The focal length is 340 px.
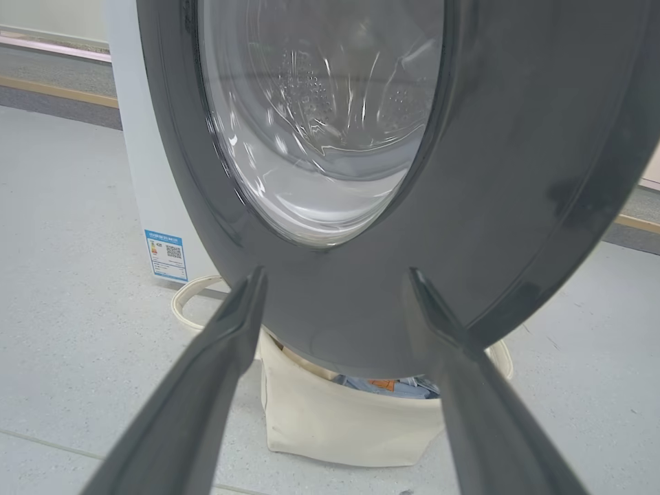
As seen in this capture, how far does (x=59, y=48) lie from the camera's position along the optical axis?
50.29 inches

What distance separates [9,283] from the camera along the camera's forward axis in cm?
65.5

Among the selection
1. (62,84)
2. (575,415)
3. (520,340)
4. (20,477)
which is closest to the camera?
(20,477)

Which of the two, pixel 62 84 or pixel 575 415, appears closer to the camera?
pixel 575 415

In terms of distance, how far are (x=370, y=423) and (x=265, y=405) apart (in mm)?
164

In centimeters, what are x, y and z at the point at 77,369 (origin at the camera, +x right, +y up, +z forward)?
(-40.0, -19.4, 54.8)

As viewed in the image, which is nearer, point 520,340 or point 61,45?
point 520,340

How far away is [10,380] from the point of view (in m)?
0.52

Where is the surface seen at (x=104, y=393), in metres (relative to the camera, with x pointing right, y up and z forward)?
(-0.343, -0.222, 0.525)

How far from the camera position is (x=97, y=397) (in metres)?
0.52

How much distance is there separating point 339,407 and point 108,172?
99.9cm

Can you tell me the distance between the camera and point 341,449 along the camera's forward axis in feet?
1.42

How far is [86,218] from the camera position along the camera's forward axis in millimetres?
837

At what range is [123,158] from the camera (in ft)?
3.50

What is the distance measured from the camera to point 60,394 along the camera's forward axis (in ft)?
1.69

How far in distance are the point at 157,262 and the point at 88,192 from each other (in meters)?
0.46

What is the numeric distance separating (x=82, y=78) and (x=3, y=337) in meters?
1.14

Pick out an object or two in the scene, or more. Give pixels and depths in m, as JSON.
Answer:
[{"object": "wooden skirting strip", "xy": [11, 83], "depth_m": 1.152}]
